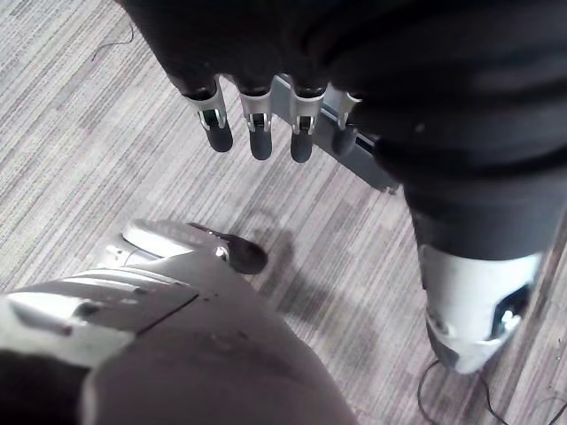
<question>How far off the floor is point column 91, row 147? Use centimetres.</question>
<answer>0.0 centimetres</answer>
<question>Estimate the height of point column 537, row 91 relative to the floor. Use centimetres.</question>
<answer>54.4 centimetres</answer>
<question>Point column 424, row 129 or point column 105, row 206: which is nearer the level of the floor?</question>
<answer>Point column 105, row 206</answer>
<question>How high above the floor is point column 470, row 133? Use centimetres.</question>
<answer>53.5 centimetres</answer>
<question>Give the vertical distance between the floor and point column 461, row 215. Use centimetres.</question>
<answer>52.1 centimetres</answer>
